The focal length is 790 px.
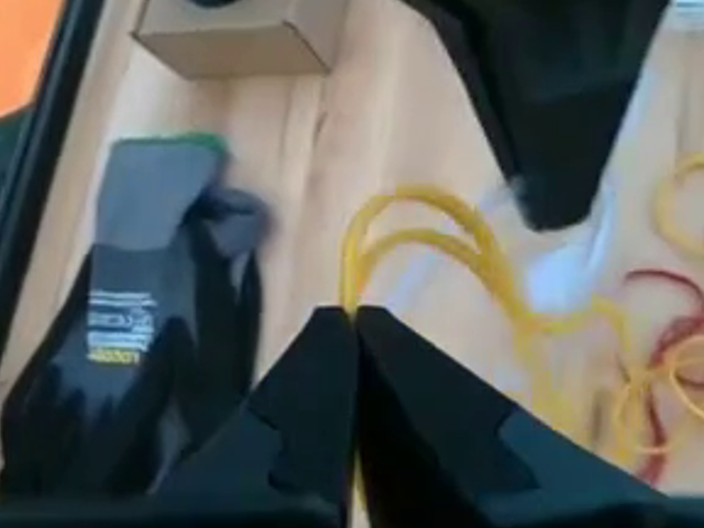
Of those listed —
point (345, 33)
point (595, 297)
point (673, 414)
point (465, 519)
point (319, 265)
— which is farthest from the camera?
point (345, 33)

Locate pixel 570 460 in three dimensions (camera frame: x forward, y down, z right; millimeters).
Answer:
(67, 16, 18)

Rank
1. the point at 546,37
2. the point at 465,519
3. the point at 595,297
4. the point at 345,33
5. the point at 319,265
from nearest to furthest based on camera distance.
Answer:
the point at 465,519
the point at 546,37
the point at 595,297
the point at 319,265
the point at 345,33

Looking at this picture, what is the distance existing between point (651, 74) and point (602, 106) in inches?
7.97

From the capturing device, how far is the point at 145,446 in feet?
1.251

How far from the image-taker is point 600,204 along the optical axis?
13.70 inches

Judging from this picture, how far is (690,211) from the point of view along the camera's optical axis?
0.333 m

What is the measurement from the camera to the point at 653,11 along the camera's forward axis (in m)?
0.167

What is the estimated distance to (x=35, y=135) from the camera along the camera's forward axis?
1.595ft

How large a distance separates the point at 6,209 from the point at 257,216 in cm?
18.3

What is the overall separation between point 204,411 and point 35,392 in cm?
10.1

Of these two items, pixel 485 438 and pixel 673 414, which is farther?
pixel 673 414

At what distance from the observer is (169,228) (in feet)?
1.350

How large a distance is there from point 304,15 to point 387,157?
3.31 inches

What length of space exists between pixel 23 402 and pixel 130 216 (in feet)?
0.369

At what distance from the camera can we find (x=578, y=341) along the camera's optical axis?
13.17 inches

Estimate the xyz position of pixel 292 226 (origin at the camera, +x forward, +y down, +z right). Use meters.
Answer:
(0.408, -0.020, -0.032)

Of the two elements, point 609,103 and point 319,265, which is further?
point 319,265

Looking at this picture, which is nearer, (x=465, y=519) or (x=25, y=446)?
(x=465, y=519)

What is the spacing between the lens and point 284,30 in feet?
1.293

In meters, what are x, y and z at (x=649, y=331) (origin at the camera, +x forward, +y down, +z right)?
(0.325, 0.026, 0.116)

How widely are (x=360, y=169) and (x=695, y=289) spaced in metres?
0.163

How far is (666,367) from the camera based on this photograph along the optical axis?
0.318 metres
